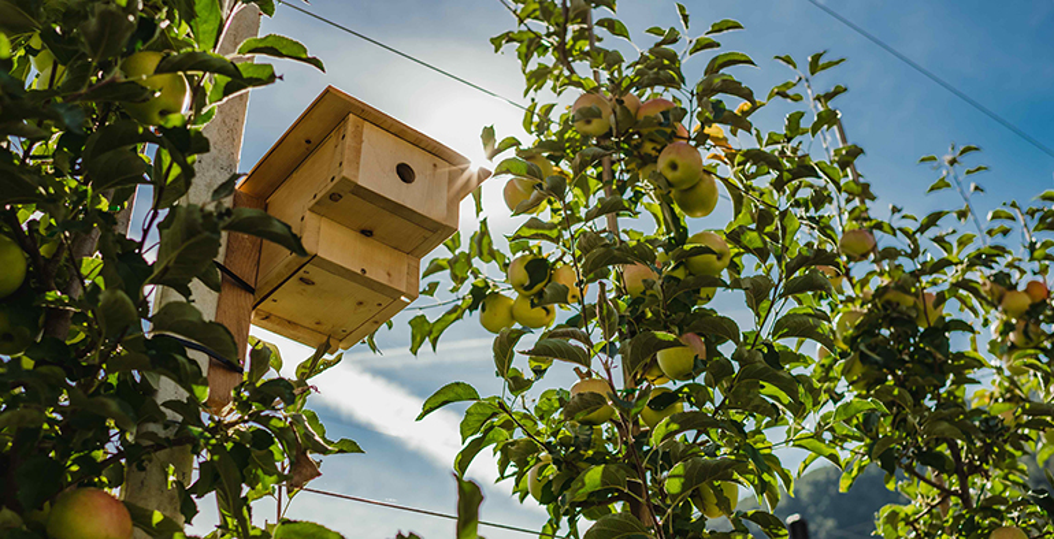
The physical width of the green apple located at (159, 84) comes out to 60 millimeters.
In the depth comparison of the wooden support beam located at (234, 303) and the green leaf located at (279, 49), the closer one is the green leaf.
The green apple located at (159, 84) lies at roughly 886 millimeters from the camera.
